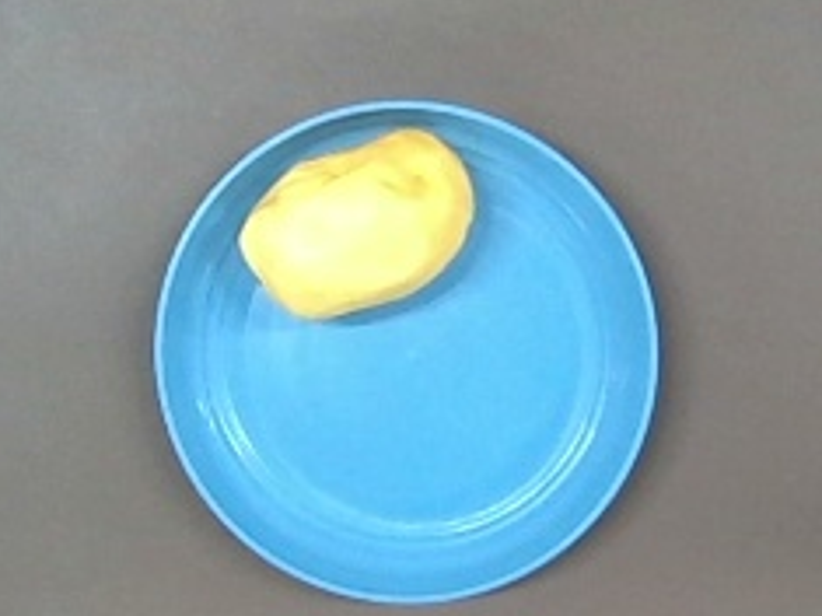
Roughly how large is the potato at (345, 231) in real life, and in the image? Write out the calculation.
Physical span: about 8.9 cm
Opposite edges: (249, 264), (471, 190)
Span in pixels = sqrt((471 - 249)^2 + (264 - 190)^2) = 234 px
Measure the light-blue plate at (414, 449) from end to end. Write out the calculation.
Physical span: about 20.0 cm
Opposite edges: (155, 351), (655, 351)
Span in pixels = 655 - 155 = 500 px
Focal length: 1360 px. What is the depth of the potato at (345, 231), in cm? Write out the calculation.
Distance = focal length * physical span / span in pixels = 1360 * 8.9 / 234 = 51.7 cm
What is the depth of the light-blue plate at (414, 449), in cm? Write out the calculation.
Distance = focal length * physical span / span in pixels = 1360 * 20.0 / 500 = 54.4 cm
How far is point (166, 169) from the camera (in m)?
0.553
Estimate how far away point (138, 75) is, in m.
0.549
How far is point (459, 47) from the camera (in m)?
0.544
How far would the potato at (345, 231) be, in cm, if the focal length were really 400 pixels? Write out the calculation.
Distance = focal length * physical span / span in pixels = 400 * 8.9 / 234 = 15.2 cm
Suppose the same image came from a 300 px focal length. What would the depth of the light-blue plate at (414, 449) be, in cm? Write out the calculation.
Distance = focal length * physical span / span in pixels = 300 * 20.0 / 500 = 12.0 cm
